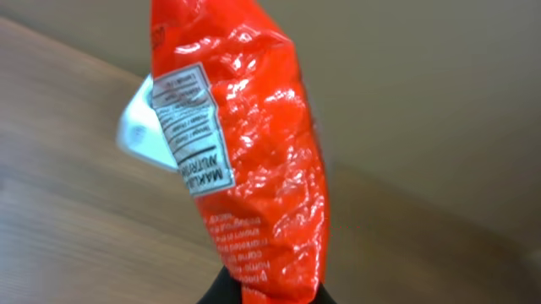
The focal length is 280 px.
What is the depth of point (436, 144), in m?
0.464
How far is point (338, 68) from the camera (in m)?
0.396
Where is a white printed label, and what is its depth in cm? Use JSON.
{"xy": [184, 105], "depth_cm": 6.1}
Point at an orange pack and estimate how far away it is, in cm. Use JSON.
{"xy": [232, 106], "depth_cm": 6.0}
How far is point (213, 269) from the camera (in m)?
0.297
